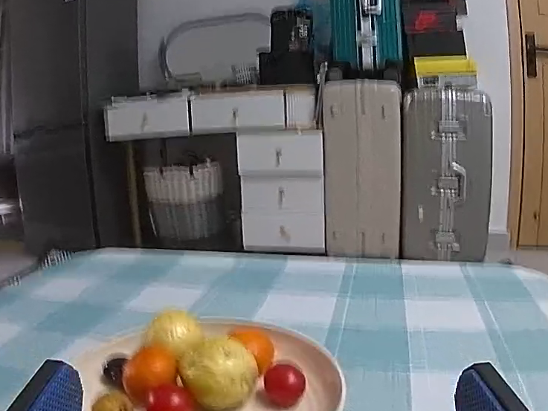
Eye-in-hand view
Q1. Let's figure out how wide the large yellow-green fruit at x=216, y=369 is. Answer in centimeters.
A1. 4.6 cm

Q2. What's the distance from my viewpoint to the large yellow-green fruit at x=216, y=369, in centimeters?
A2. 27.3 cm

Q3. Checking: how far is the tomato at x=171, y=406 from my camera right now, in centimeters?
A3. 26.1 cm

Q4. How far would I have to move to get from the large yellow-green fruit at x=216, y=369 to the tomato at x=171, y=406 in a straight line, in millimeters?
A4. 37 mm

